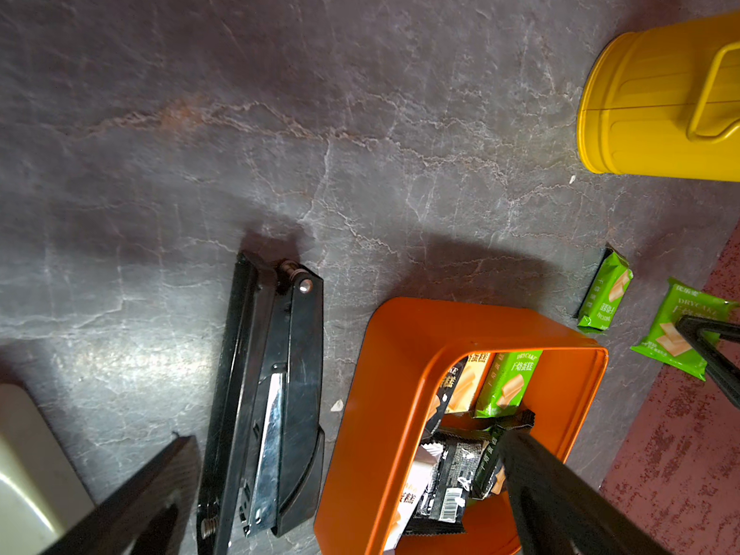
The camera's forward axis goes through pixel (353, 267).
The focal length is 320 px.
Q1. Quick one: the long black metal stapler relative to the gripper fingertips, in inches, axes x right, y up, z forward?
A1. (-1.7, -1.2, 2.4)

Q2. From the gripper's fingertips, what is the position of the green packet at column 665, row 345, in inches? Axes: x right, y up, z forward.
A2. (11.7, -0.7, 8.1)

